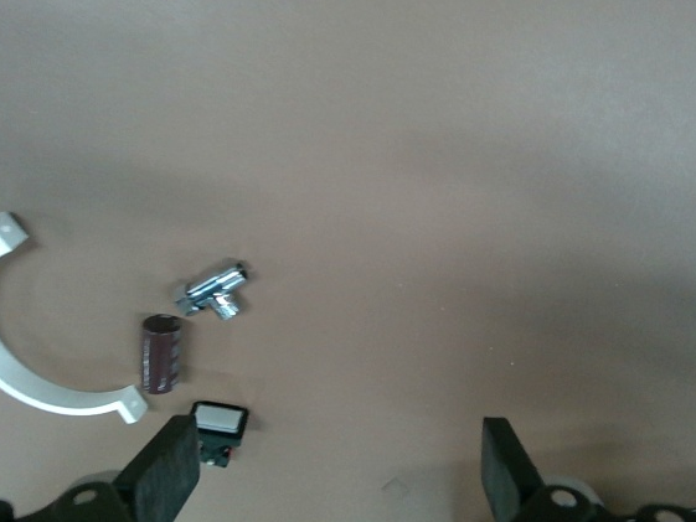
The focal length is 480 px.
> does the camera sit more than 23 inches from the spot at <277, 415>
Return a boolean.
false
> i need the depth for the spot at <37, 446>
(Unit: inches)
18.3 inches
> Measure how far the spot at <277, 415> and the spot at <617, 347> are from each other. (Unit: inches)
12.3 inches
> What depth would a depth sensor at the camera report for the spot at <80, 427>? (Unit: inches)
17.9 inches
> Taking depth into account, what's the distance between the spot at <661, 368> and the spot at <37, 446>? (Unit: inches)
23.1 inches
> the depth at the spot at <617, 347>? (Unit: inches)
16.3 inches
